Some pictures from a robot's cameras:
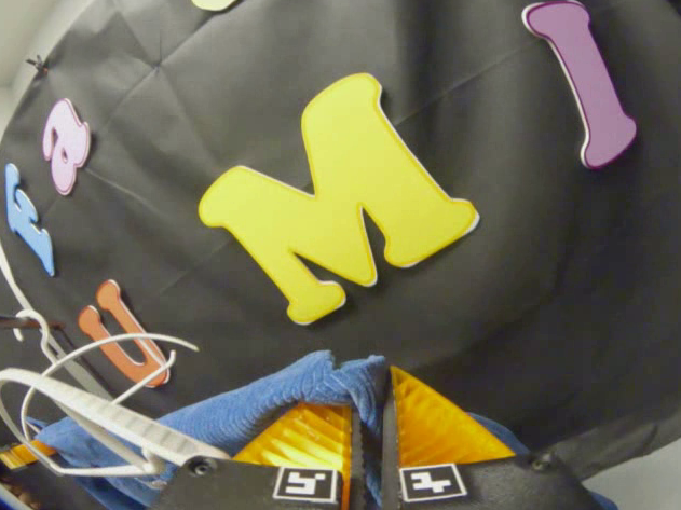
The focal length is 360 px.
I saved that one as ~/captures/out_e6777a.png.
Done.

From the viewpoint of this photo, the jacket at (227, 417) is 11.4 cm away.
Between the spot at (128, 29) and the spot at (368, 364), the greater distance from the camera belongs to the spot at (128, 29).
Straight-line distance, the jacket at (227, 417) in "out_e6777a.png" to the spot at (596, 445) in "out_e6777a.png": 109.5 cm.
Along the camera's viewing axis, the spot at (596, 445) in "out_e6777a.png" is 64.1 cm out.
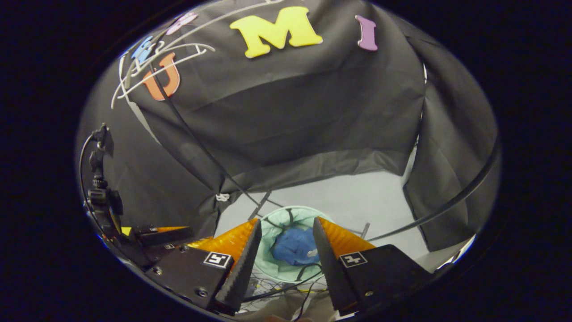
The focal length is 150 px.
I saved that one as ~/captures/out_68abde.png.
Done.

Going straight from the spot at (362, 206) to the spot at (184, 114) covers 125.9 cm.
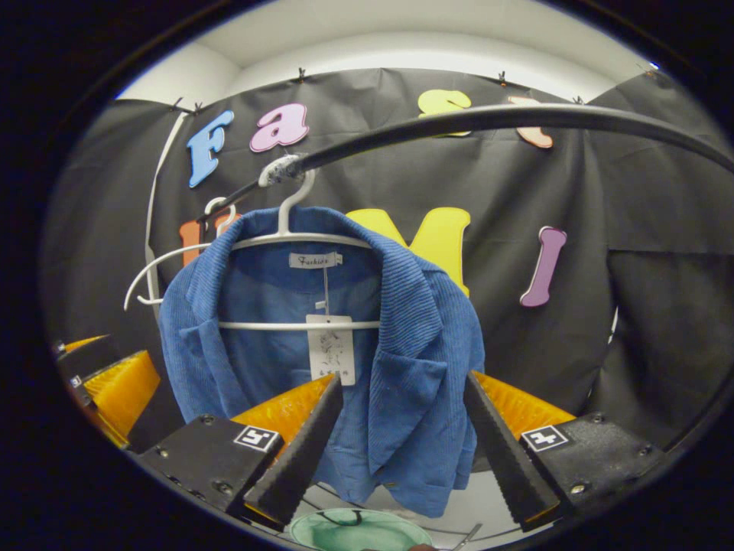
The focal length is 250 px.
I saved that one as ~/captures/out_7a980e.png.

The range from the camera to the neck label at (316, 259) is 23.5 cm.
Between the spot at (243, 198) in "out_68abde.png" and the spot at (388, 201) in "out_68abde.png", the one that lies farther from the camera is the spot at (243, 198) in "out_68abde.png".
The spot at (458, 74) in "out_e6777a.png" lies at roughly 38.0 cm from the camera.
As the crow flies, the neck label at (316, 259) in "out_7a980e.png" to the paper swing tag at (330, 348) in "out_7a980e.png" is 10.7 cm.
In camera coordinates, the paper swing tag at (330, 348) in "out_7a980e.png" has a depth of 25.1 cm.
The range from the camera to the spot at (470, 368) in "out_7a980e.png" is 23.8 cm.
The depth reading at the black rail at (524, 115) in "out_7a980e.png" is 8.2 cm.
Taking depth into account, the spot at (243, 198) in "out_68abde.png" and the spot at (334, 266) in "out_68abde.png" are 112.4 cm apart.
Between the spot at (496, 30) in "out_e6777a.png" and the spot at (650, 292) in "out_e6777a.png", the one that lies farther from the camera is the spot at (650, 292) in "out_e6777a.png".
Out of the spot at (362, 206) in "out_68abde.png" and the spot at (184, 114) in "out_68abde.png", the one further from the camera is the spot at (362, 206) in "out_68abde.png".
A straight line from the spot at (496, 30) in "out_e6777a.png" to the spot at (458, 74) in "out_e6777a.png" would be 10.7 cm long.
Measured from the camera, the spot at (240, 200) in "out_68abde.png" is 109.0 cm away.
